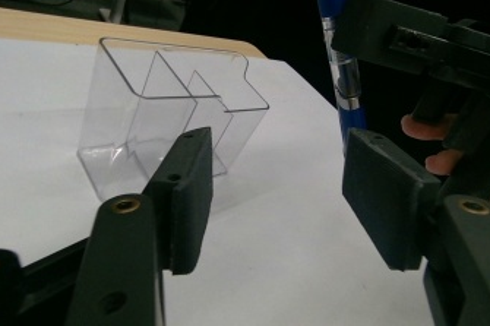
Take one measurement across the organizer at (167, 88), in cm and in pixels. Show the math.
Actual size ≈ 12.9 cm
Edges: (84, 116), (250, 135)
Size in pixels = √((250 − 84)² + (135 − 116)²) = 167 px
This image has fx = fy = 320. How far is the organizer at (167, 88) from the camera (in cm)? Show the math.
Distance from the camera = focal length × actual size ÷ size in pixels = 320 × 12.9 ÷ 167 = 24.7 cm
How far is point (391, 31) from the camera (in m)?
0.123
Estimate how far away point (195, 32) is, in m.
1.424
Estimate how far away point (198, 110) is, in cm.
21.4
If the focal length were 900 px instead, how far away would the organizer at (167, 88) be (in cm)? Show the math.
Distance from the camera = focal length × actual size ÷ size in pixels = 900 × 12.9 ÷ 167 = 69.5 cm
